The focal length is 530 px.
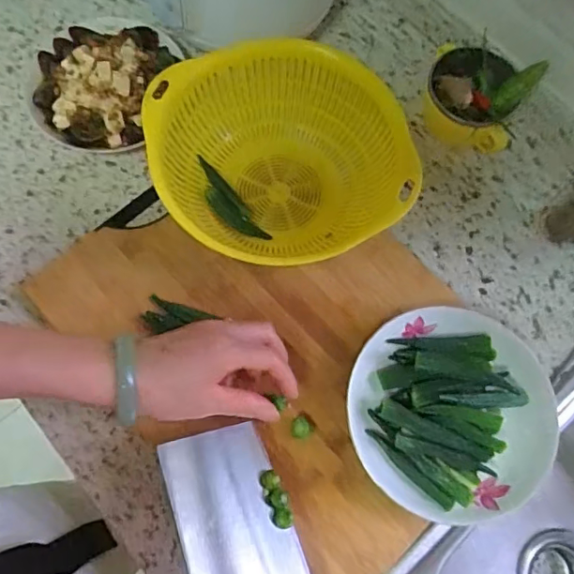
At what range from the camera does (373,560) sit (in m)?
0.42

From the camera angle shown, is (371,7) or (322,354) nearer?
(322,354)

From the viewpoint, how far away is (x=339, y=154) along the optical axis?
51.5 cm

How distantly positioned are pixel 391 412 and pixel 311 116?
289mm

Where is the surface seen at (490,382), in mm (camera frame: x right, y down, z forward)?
(167, 78, 433)

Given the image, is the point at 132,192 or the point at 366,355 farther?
the point at 132,192

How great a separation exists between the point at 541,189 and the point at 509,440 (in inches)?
10.72

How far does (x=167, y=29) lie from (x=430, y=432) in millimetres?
499

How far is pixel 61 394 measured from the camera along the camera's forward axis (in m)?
0.35

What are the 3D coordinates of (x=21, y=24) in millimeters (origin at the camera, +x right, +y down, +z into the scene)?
(-305, -301, 604)

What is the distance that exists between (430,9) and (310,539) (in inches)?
22.05

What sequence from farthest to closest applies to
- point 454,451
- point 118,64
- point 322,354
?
point 118,64 > point 322,354 > point 454,451

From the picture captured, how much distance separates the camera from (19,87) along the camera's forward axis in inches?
22.72

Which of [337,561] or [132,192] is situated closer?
[337,561]

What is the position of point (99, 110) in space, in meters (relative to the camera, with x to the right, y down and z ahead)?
(-0.191, -0.181, 0.537)

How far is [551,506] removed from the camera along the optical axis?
0.66 metres

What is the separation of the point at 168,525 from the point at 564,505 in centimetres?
49.6

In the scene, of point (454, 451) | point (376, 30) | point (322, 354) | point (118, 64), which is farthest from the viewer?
point (376, 30)

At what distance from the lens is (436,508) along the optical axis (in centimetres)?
41.3

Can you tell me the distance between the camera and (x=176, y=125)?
46.9 cm

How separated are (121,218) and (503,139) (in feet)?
1.26

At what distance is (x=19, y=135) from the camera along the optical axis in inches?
21.98

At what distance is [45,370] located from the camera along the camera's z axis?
0.34 meters
